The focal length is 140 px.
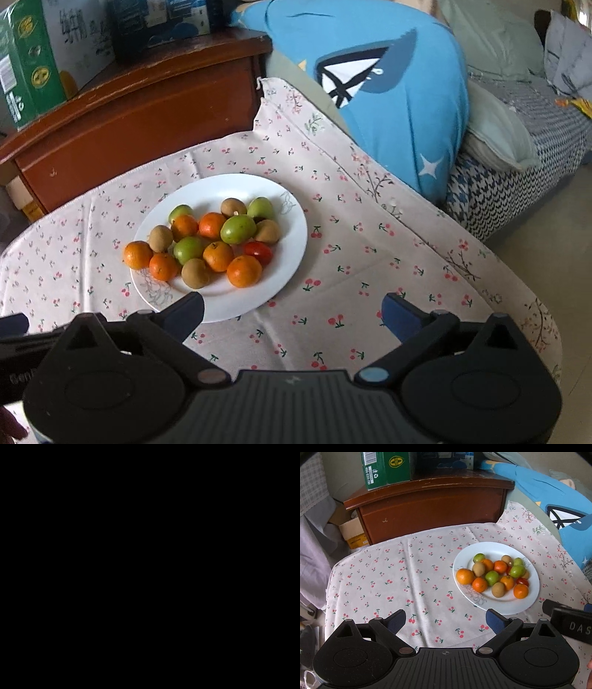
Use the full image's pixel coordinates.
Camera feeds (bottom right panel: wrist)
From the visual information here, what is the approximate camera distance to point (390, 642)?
2.62 inches

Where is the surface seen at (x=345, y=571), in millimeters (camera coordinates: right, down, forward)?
(-285, -19, 308)

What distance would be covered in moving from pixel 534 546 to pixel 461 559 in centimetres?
22.3

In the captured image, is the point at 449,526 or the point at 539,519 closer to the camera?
the point at 539,519

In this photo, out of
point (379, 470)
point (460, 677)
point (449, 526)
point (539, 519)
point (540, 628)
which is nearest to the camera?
point (460, 677)

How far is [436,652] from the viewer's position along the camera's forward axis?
0.059 m

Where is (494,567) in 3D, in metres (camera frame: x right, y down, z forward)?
(0.103, -0.024, 0.282)

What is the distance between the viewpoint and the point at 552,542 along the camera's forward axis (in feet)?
0.843

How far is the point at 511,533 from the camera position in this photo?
39.0 centimetres

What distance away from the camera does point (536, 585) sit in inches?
10.18

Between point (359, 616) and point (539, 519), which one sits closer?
point (359, 616)

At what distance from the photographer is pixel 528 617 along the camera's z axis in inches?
8.93

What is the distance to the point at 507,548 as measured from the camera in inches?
13.19

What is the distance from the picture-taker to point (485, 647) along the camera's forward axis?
0.063 meters

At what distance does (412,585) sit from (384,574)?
0.083m

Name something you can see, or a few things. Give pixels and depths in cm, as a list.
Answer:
- table (391, 579): 29.2 cm
- cherry-print tablecloth (376, 583): 28.6 cm
- green carton (385, 468): 21.1 cm
- brown wooden cabinet (431, 506): 33.8 cm

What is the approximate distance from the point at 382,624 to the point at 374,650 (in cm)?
3.1
